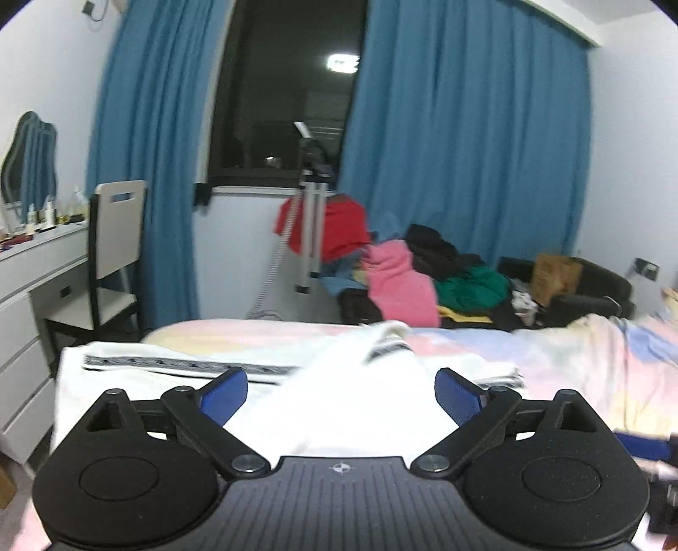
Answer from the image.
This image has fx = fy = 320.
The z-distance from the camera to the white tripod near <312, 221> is 1.20 m.
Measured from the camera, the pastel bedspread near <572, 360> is 0.67 m away.
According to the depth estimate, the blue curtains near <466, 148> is 1.53 m from the camera.
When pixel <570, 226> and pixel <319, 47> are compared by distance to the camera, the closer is pixel <319, 47>.
